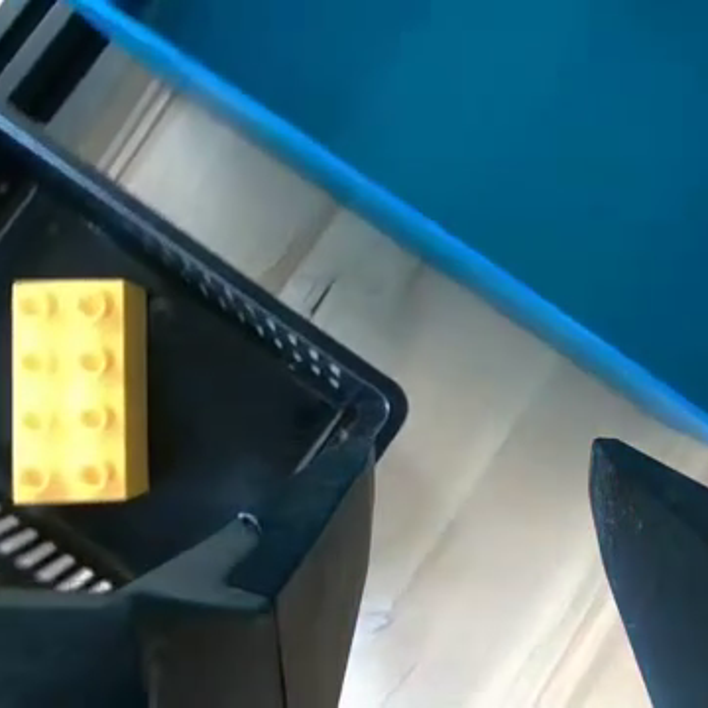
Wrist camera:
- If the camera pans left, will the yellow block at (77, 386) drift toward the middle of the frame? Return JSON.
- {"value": "yes"}
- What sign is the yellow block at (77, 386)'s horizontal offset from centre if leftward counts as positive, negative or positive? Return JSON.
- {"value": "positive"}
